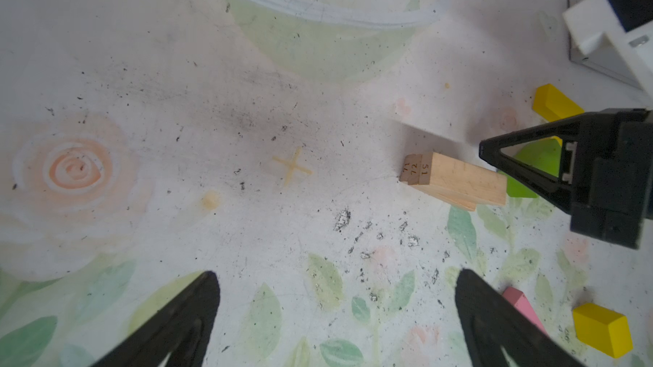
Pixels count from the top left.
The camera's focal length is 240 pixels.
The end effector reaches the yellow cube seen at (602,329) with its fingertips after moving 0.262 m to the right, 0.171 m down and 0.076 m forward.
